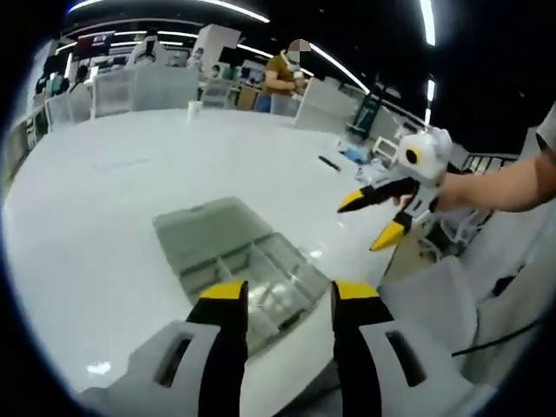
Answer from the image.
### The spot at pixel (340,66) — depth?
Approximately 385.0 cm

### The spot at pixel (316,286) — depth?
Approximately 23.4 cm

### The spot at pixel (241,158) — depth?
Approximately 53.8 cm

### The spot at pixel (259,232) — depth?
Approximately 29.5 cm

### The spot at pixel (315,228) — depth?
Approximately 39.0 cm

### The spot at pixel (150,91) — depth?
Approximately 74.4 cm

